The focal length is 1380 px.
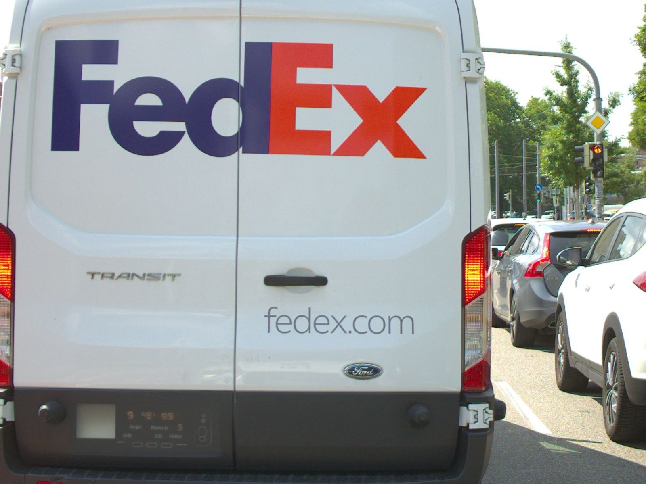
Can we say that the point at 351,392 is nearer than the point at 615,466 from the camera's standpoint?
Yes

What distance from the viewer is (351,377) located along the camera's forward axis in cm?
511

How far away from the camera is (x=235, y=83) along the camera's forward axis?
5.24 meters

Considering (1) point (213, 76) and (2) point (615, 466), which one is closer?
(1) point (213, 76)

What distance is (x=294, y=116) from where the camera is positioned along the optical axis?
519 cm

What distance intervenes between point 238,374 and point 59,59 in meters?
1.38

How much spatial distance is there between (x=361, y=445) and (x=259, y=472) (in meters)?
0.39

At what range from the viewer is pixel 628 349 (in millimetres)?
8877

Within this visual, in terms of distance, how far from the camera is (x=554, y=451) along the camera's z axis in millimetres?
9111

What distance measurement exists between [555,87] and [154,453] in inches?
1469

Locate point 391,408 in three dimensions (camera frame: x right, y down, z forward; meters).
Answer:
(0.25, 0.61, 5.11)

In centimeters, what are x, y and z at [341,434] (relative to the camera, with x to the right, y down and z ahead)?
(7, 71, 511)

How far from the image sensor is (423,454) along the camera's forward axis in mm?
5098

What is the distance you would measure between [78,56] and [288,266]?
3.72 ft

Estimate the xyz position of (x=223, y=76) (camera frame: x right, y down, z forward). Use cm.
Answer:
(-38, -62, 521)

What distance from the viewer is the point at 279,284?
514 centimetres

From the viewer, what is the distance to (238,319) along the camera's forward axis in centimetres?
508

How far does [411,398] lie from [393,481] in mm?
309

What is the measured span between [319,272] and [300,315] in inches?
7.2

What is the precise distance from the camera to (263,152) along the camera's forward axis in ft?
17.1
